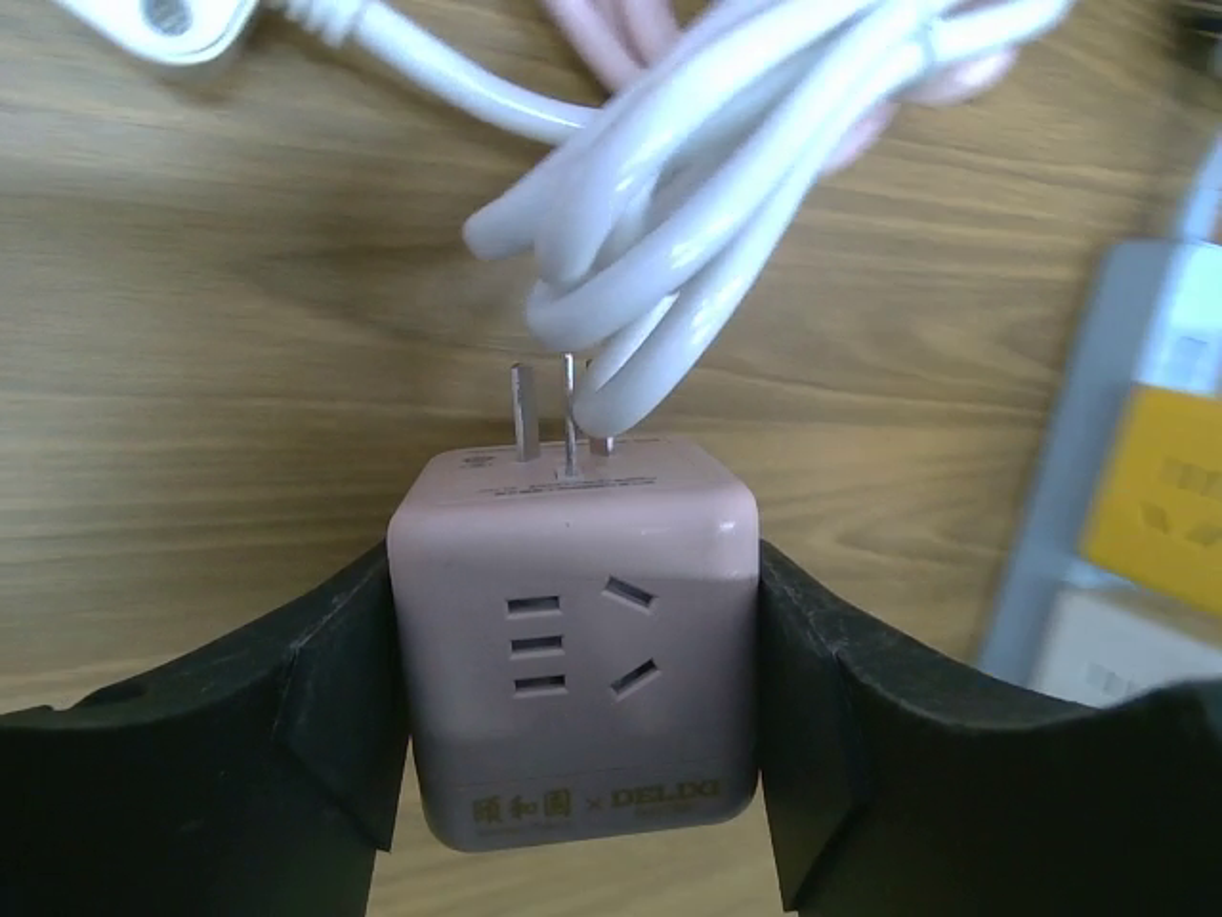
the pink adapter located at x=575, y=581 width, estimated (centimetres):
5.4
